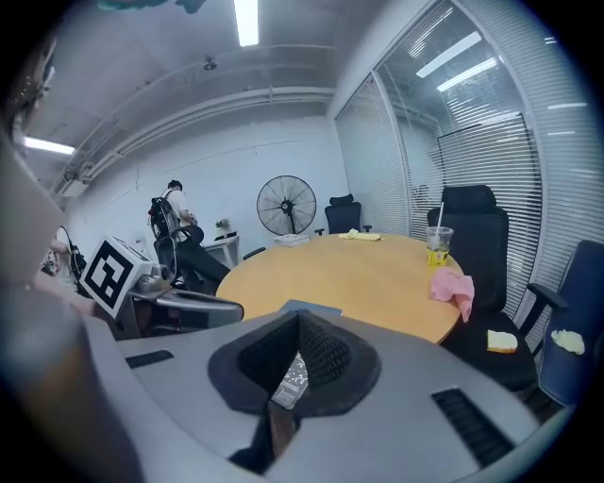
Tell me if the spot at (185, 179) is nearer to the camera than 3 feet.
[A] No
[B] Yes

[A] No

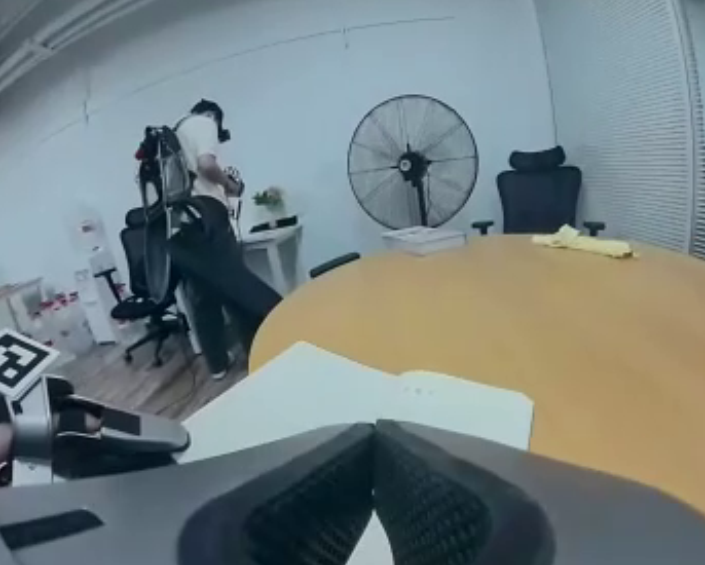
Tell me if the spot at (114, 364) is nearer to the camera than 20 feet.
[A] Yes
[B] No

[A] Yes

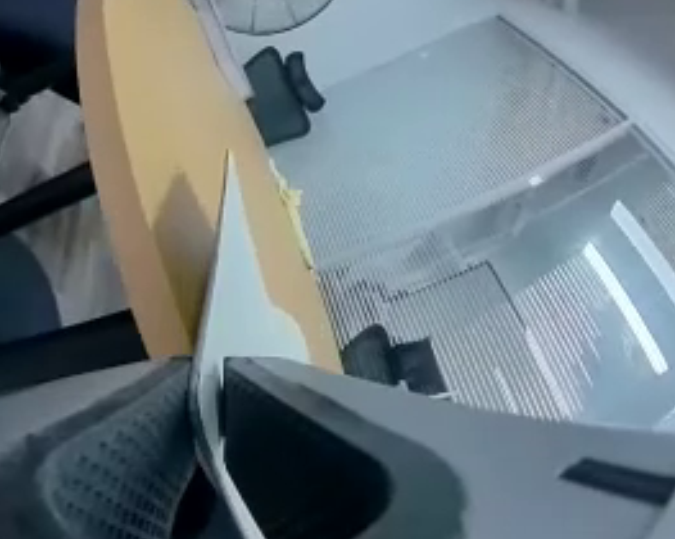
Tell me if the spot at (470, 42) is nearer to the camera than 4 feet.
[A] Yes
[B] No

[B] No

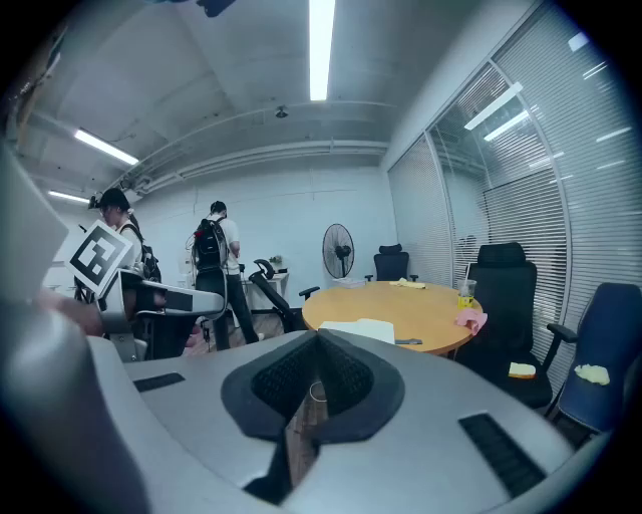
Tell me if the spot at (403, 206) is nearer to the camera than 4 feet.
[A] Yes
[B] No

[B] No

